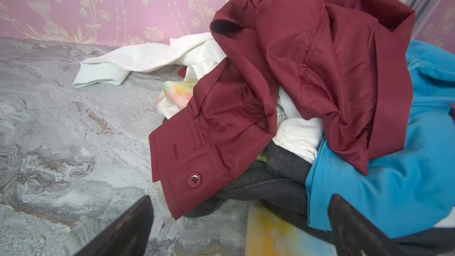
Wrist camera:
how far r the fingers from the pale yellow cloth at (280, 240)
Approx. 11.2 centimeters.
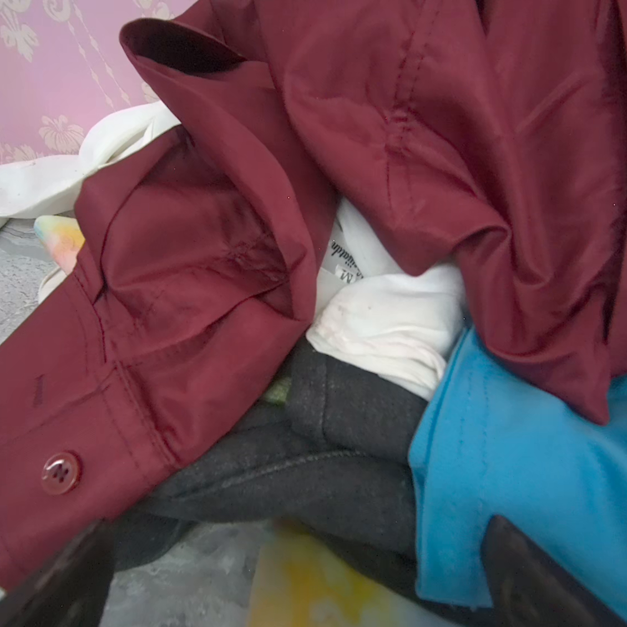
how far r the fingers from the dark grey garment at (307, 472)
Approx. 2.5 centimeters.
